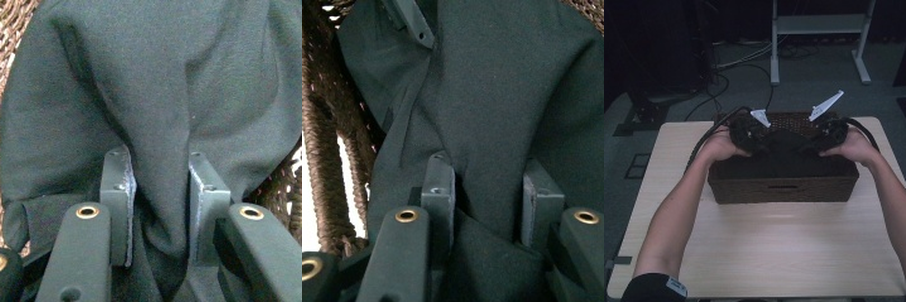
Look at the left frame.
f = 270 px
3D dist pixel (x=45, y=123) to the dark cloth at (x=157, y=95) ... 4.0 centimeters.
Euclidean pixel (x=24, y=282)–pixel (x=49, y=195) ... 4.6 centimeters.
the dark cloth at (x=157, y=95) camera distance ... 7.8 centimeters.
pixel (x=128, y=59) depth (from camera) ... 7.6 centimeters.
pixel (x=24, y=282) range from camera ... 5.9 centimeters.
pixel (x=45, y=123) depth value ... 9.1 centimeters.
range to pixel (x=137, y=252) ... 8.7 centimeters.
